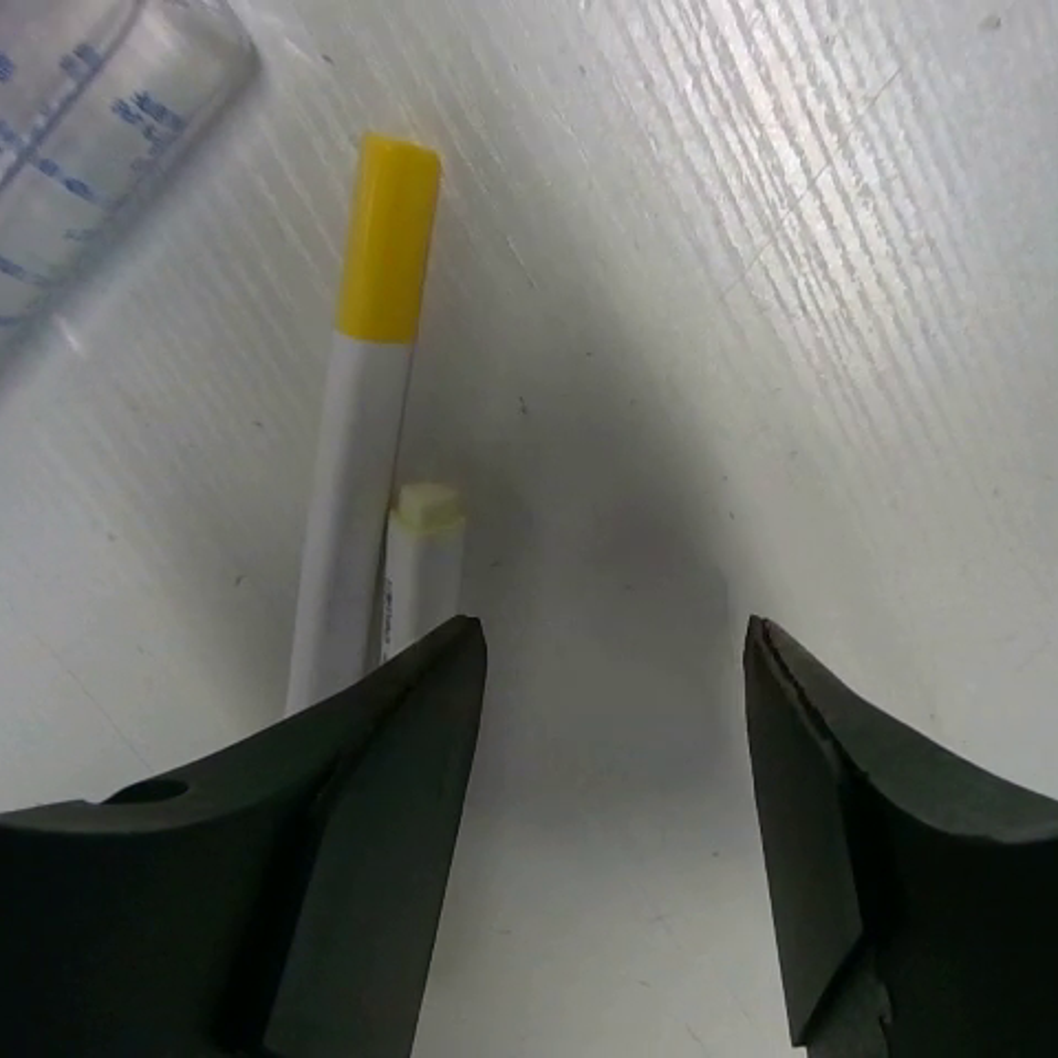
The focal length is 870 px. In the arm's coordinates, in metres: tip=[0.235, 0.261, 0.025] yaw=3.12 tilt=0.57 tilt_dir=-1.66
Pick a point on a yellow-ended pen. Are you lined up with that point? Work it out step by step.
Yellow-ended pen: pixel (395, 188)
Spot straight below the gripper: (612, 604)
Offset right in the picture: about -0.033 m
Offset up in the picture: about 0.072 m
Picture right, in the arm's axes = (cos(yaw), sin(yaw)) = (cos(3.12), sin(3.12)) = (-1.000, 0.022)
Picture up, in the arm's axes = (-sin(yaw), cos(yaw)) = (-0.022, -1.000)
Move = offset right * picture right + offset up * picture up = -0.033 * (-1.000, 0.022) + 0.072 * (-0.022, -1.000) = (0.031, -0.073) m
Goal = tip + move = (0.235, 0.261) + (0.031, -0.073) = (0.266, 0.188) m
Length of the move = sqrt(0.031^2 + (-0.073)^2) = 0.079 m
Lined up (within 0.02 m)? 0.079 >= 0.02, so no
